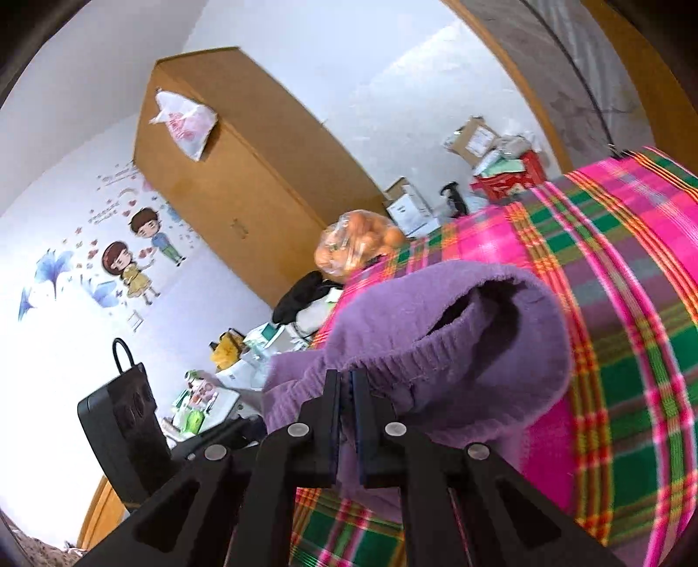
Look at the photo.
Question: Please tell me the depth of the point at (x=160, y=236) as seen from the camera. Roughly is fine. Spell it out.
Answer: One thousand three hundred thirteen millimetres

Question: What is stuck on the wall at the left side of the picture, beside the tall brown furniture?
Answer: Cartoon wall stickers of two children and flowers

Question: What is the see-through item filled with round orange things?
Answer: A plastic bag

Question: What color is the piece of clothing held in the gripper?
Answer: Purple

